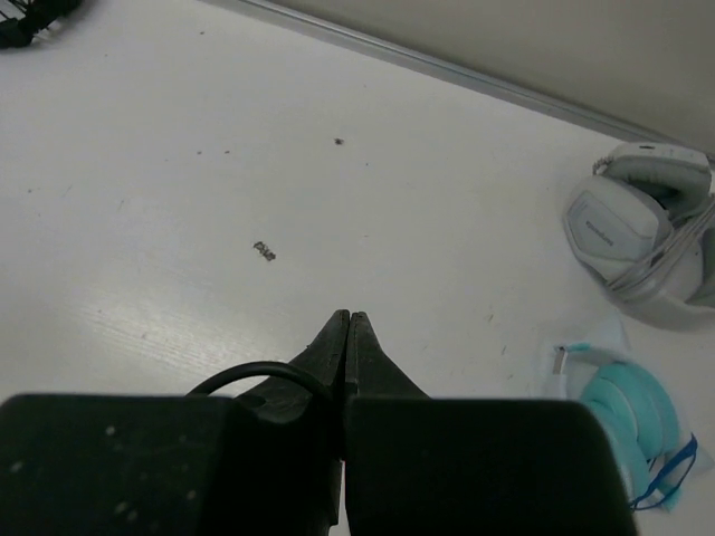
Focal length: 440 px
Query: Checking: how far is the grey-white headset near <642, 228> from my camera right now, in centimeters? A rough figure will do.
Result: 44
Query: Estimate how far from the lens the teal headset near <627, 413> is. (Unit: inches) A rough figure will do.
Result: 16
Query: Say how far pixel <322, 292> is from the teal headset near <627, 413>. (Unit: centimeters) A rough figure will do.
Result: 32
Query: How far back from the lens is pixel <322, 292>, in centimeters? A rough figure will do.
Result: 48
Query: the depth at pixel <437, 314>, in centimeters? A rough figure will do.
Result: 48
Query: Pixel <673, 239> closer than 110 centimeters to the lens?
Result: yes
